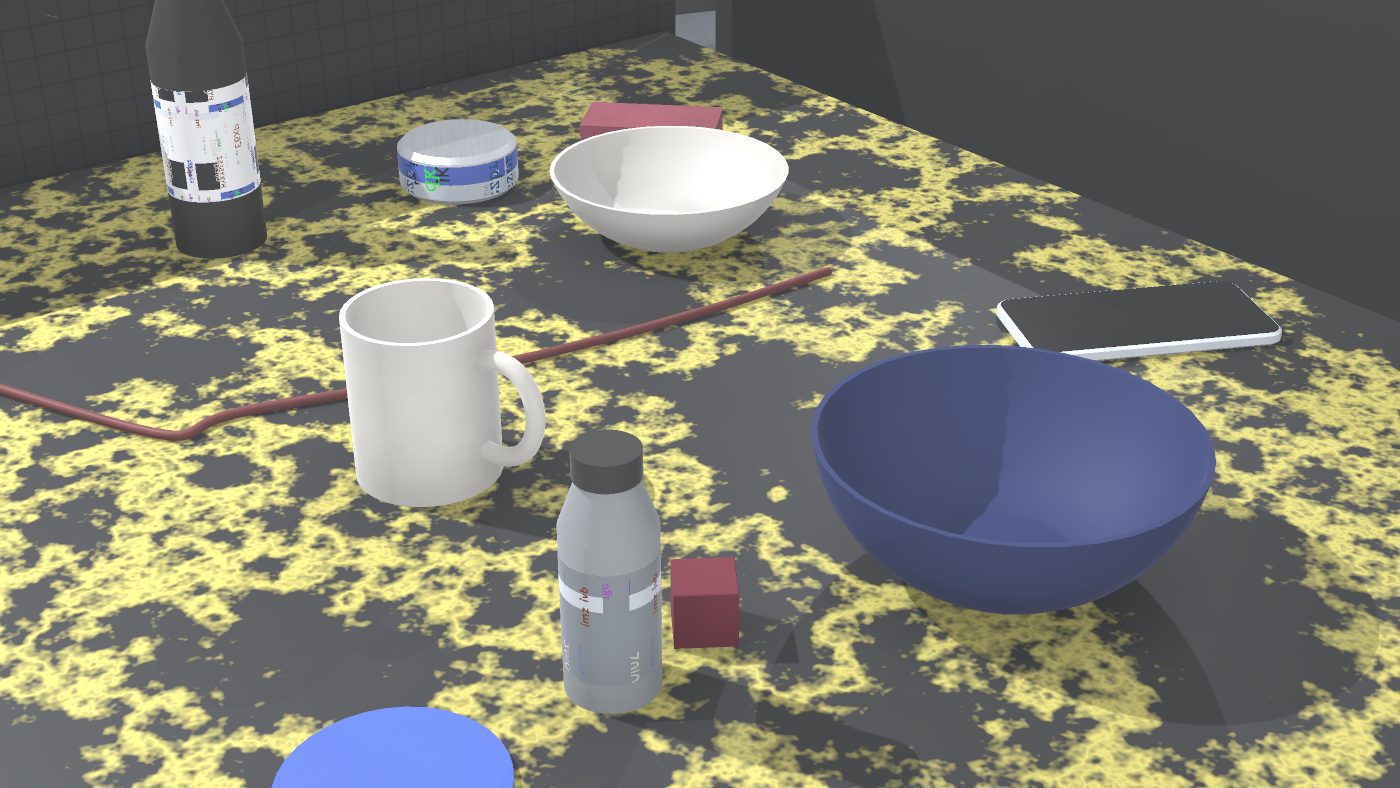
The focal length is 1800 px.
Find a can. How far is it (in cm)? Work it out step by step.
Location: (457, 161)
Edges: (398, 165), (517, 158)
Apparent span = sqrt((517 - 398)^2 + (165 - 158)^2) = 119 px
True span: about 8.4 cm
Depth = focal length * true span / apparent span = 1800 * 8.4 / 119 = 127.1 cm
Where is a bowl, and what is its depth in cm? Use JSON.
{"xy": [1010, 473], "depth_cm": 91.8}
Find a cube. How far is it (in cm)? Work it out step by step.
Location: (704, 602)
Edges: (703, 558), (707, 647)
Apparent span = sqrt((707 - 703)^2 + (647 - 558)^2) = 89 px
True span: about 4.0 cm
Depth = focal length * true span / apparent span = 1800 * 4.0 / 89 = 80.9 cm
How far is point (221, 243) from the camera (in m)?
1.18
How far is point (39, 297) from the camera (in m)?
1.13
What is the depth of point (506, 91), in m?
1.47
